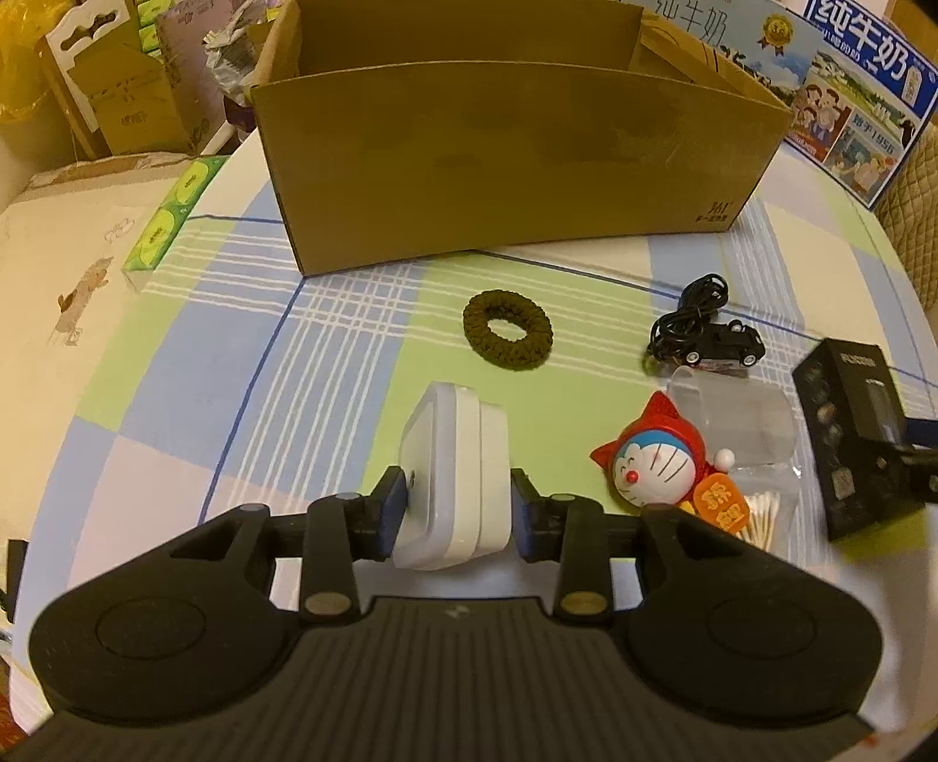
### Of the two, the white plug adapter and the open cardboard box, which is closest to the camera?
white plug adapter

### The white plug adapter — how long is it, in inches? Digits only.
2.3

### What's the distance to the toy car from the camera position, in inches? Digits only.
9.0

### dist the toy car at (x=702, y=339) to the white plug adapter at (x=450, y=469), in inches? Digits only.
7.2

